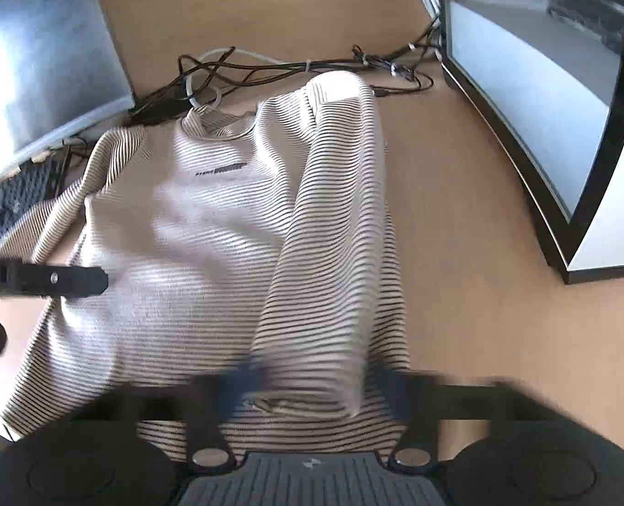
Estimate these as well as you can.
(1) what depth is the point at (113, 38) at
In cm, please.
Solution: 28 cm
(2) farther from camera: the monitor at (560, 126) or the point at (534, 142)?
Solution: the point at (534, 142)
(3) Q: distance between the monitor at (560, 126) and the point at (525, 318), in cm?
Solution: 12 cm
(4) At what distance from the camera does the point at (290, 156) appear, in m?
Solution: 0.29 m
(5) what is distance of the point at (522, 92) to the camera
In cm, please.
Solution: 20 cm
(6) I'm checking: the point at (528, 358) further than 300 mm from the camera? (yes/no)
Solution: no
